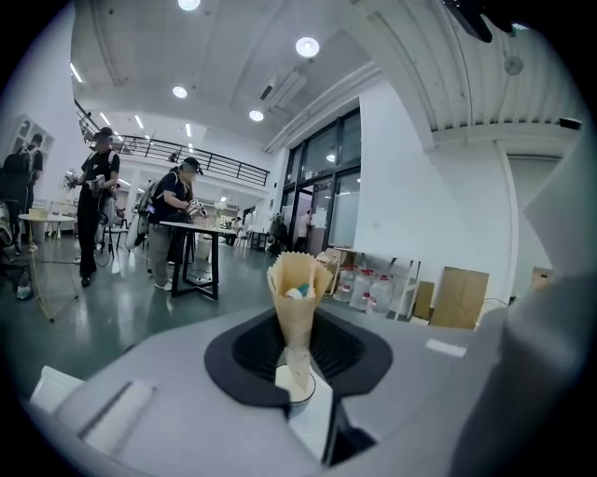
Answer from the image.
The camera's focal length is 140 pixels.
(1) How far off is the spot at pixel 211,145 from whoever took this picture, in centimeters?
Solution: 451.2 centimeters.
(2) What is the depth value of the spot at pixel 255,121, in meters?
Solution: 4.369 meters.
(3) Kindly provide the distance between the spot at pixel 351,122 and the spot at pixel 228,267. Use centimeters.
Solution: 474.8 centimeters.
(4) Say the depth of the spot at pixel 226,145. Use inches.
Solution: 190.3 inches.
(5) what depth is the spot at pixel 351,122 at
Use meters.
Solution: 3.122 meters.
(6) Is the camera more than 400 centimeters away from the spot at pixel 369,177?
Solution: Nope.
